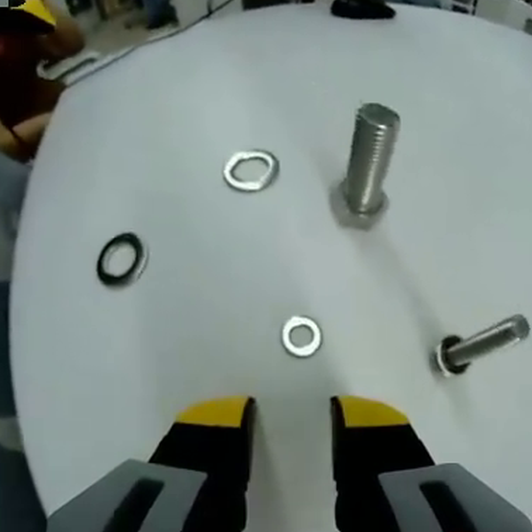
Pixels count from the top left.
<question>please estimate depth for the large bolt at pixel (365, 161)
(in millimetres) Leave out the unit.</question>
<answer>124</answer>
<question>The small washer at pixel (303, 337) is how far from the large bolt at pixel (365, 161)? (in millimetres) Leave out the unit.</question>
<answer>86</answer>
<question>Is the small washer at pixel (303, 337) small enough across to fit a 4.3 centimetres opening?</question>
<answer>yep</answer>
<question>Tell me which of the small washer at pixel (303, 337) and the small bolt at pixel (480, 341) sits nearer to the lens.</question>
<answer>small bolt</answer>
